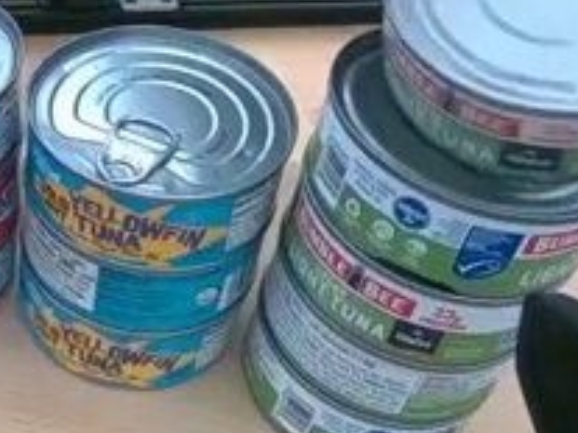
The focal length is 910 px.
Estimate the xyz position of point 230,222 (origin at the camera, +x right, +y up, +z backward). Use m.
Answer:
(-0.018, -0.002, -0.269)

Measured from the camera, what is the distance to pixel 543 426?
4.24 inches

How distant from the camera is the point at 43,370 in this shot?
310 mm

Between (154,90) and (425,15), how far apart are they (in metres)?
0.102

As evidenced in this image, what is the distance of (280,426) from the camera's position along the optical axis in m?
0.314

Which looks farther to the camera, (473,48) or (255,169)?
(255,169)

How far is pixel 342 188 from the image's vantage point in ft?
0.824

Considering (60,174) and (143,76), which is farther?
(143,76)

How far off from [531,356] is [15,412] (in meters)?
0.226

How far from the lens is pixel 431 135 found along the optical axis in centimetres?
23.7

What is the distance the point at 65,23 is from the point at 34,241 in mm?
457

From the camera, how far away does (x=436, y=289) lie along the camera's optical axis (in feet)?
0.826

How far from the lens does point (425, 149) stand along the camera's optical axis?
0.239 m

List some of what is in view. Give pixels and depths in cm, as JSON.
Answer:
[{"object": "green tin", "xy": [562, 6], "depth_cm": 22.7}]

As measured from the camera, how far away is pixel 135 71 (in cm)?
29.5

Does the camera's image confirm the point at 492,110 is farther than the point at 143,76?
No

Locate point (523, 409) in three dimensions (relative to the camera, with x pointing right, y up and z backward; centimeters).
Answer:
(8.4, -7.1, -35.4)

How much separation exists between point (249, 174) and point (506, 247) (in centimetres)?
7.4
